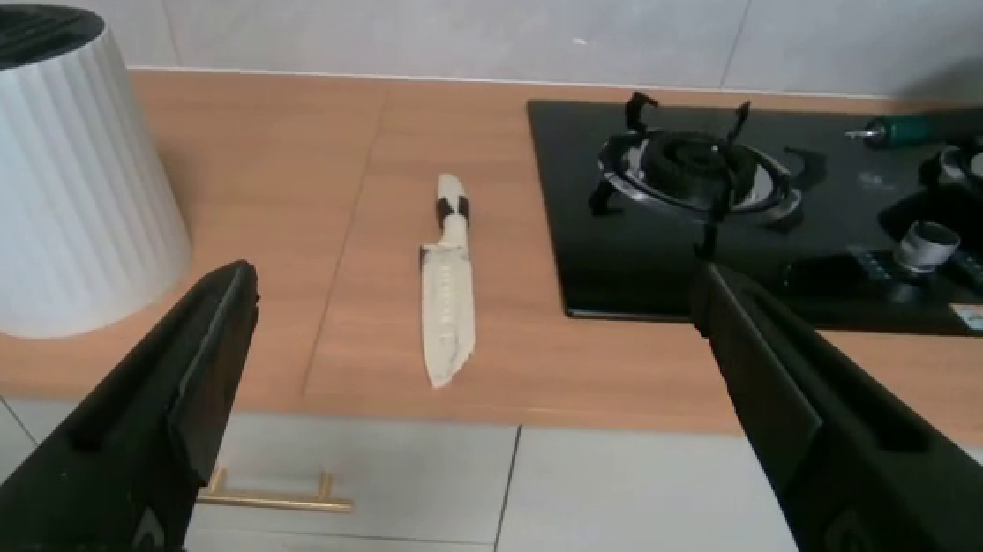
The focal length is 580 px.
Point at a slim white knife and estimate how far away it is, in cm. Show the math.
Position in the image: (447, 268)
Endpoints: (423, 281), (472, 280)
Apparent size = √((472 − 423)² + (281 − 280)²) = 49 px
True size ≈ 4.2 cm
Depth = focal length × true size / apparent size = 580 × 4.2 / 49 = 49.7 cm
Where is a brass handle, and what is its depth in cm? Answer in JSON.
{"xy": [322, 503], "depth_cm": 49.5}
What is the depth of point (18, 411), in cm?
43.6
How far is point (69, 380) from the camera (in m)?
0.419
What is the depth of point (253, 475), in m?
0.524
